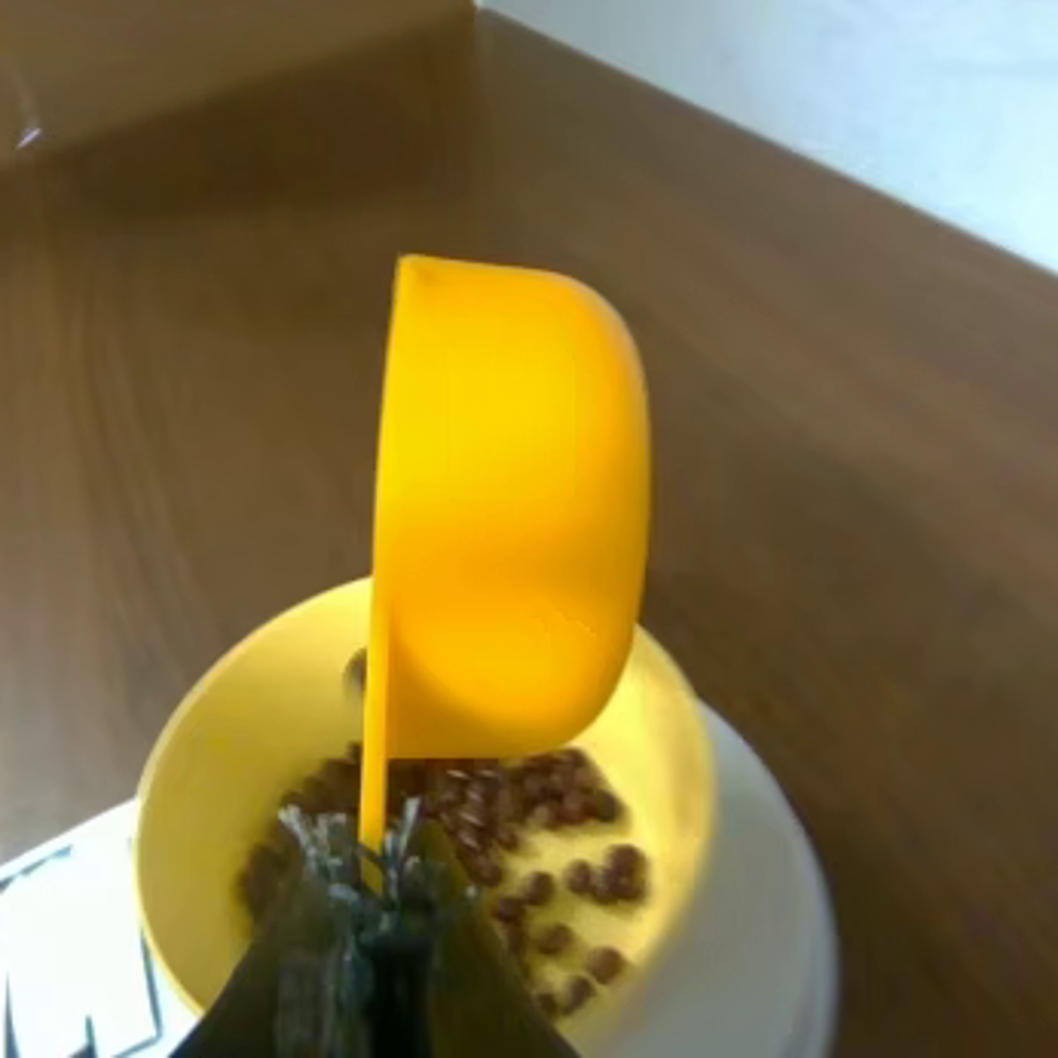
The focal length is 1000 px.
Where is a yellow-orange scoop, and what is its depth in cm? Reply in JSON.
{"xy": [512, 487], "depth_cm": 10.1}
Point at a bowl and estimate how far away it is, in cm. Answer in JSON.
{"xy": [267, 717], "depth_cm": 24.3}
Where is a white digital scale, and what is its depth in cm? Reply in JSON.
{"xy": [50, 992], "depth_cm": 25.5}
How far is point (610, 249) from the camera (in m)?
0.52
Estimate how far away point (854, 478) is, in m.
0.36
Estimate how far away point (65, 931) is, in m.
0.27
